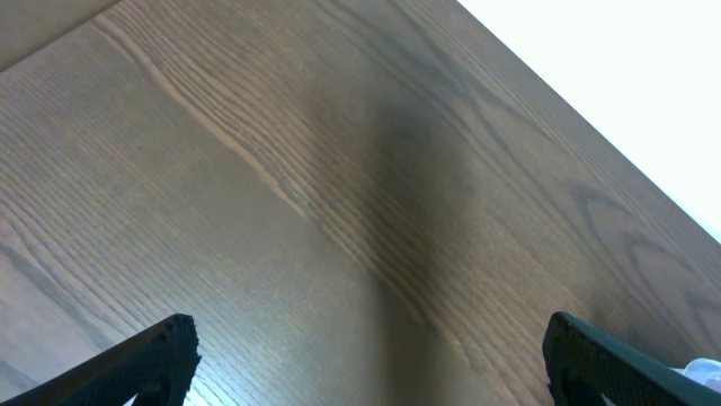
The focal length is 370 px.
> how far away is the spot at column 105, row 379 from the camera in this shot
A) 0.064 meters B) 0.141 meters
A
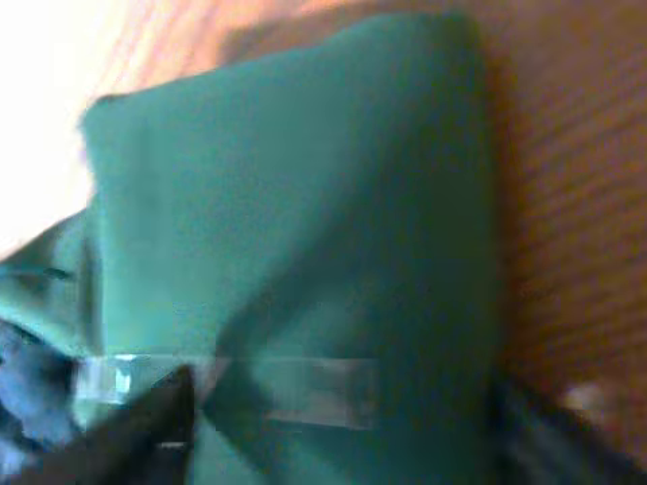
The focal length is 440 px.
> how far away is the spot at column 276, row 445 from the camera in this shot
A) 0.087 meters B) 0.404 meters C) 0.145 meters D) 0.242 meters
A
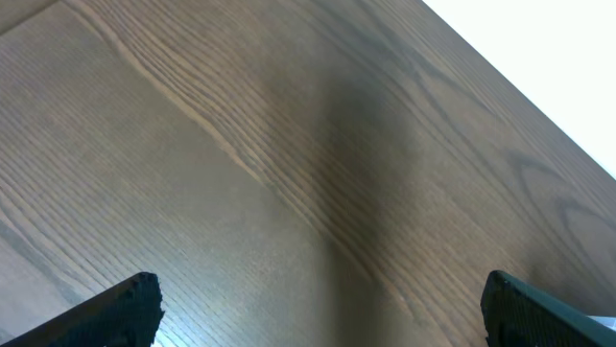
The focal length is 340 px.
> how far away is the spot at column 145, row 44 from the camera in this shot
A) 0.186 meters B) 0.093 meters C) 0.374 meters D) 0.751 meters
C
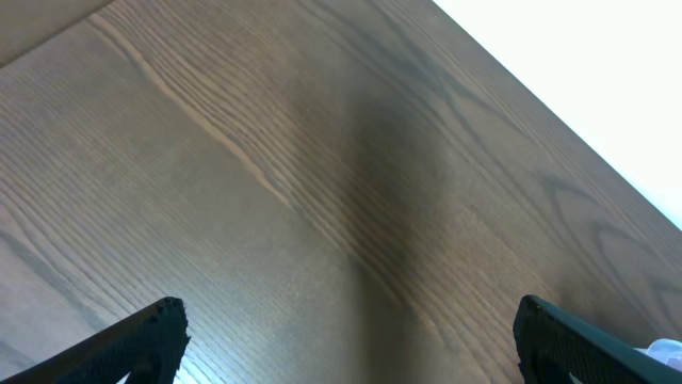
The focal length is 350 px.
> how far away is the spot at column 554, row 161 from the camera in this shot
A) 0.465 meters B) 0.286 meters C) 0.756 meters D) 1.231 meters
A
